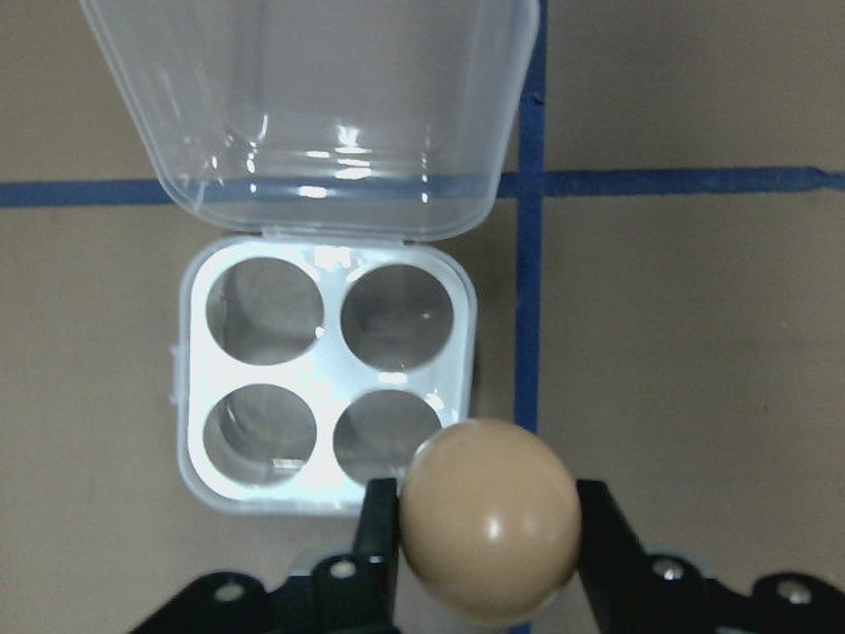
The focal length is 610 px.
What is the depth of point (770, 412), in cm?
25.8
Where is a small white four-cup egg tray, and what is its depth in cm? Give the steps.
Position in the image: (324, 355)
Edges: (176, 372), (469, 383)
Apparent size = sqrt((469 - 176)^2 + (383 - 372)^2) = 293 px
Real size ≈ 10.7 cm
Depth = focal length * real size / apparent size = 610 * 10.7 / 293 = 22.3 cm
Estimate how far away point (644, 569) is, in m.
0.109
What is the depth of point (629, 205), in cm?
24.5
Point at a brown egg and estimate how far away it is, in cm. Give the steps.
Position in the image: (489, 505)
Edges: (419, 449), (558, 588)
Apparent size = sqrt((558 - 419)^2 + (588 - 449)^2) = 197 px
Real size ≈ 4.4 cm
Depth = focal length * real size / apparent size = 610 * 4.4 / 197 = 13.6 cm
